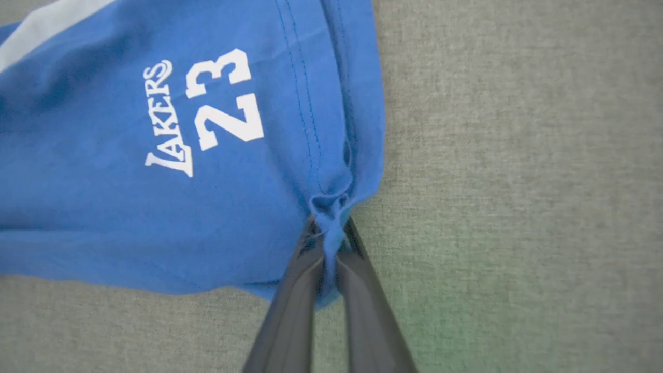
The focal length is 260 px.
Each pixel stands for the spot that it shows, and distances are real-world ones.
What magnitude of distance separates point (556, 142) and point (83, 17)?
0.710 ft

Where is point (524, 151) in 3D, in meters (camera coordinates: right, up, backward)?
(0.076, 0.013, -0.097)

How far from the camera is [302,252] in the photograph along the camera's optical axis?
0.081m

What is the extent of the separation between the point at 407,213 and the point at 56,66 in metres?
0.166

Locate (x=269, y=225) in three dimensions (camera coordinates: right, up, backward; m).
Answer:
(-0.023, -0.015, -0.098)

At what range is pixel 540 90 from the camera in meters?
0.100

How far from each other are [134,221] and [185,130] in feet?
0.142

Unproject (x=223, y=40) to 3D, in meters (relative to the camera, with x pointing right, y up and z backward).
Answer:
(-0.046, 0.063, -0.109)

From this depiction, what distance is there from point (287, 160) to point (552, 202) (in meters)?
0.103

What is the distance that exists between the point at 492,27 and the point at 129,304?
0.674 ft

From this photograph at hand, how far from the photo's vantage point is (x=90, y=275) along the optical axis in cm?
10.7

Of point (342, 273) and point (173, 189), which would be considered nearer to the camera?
point (342, 273)

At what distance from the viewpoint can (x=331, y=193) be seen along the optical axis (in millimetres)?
96

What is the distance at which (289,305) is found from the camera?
0.062 metres

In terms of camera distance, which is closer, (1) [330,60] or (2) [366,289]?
(2) [366,289]

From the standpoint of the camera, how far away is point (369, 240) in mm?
102

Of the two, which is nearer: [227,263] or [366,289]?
[366,289]

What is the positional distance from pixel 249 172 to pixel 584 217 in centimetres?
12.9

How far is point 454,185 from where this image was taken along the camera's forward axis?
0.099m

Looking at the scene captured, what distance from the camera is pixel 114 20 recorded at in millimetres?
109

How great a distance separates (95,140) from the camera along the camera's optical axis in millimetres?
111
